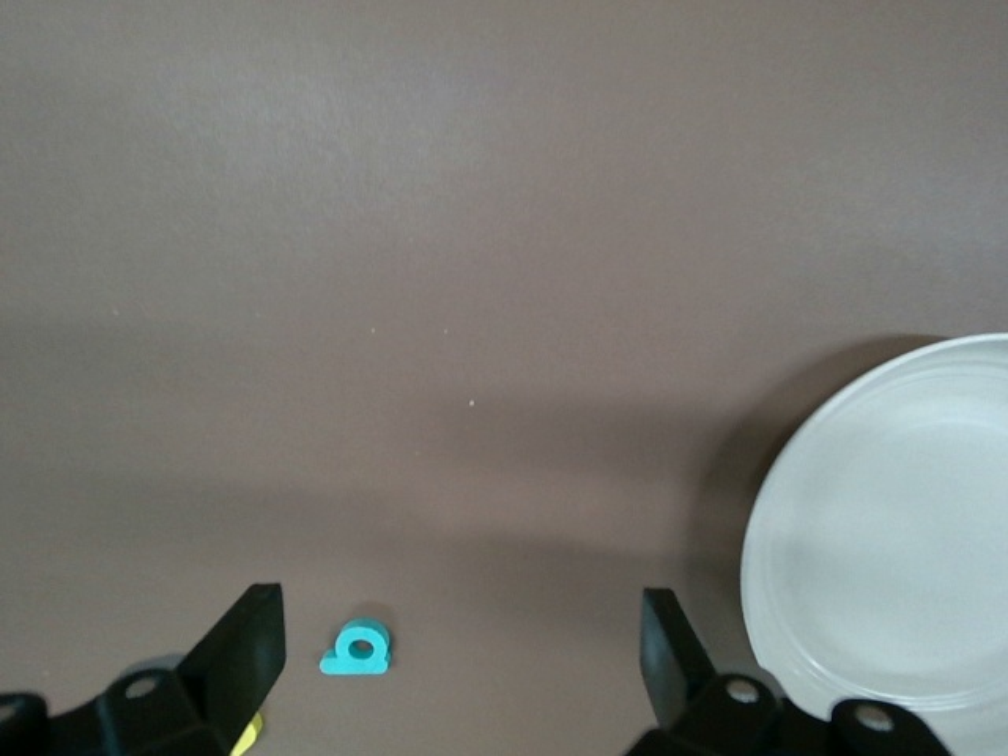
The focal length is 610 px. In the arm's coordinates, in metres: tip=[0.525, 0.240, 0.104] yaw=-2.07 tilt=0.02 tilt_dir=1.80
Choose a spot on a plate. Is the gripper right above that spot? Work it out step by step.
Plate: pixel (876, 547)
Going straight down, the gripper lands at: (485, 480)
Error right in the picture ≈ 0.176 m
Error up in the picture ≈ -0.032 m
Picture right, in the arm's axes = (cos(yaw), sin(yaw)) = (cos(-2.07), sin(-2.07)) = (-0.479, -0.878)
Picture up, in the arm's axes = (-sin(yaw), cos(yaw)) = (0.878, -0.479)
Move = error right × picture right + error up × picture up = 0.176 × (-0.479, -0.878) + (-0.032) × (0.878, -0.479) = (-0.112, -0.139) m
New position = tip + move = (0.525, 0.240) + (-0.112, -0.139) = (0.413, 0.101) m
Length of the move = √((-0.112)² + (-0.139)²) = 0.179 m
Lined up (within 0.02 m)? 0.179 ≥ 0.02, so no
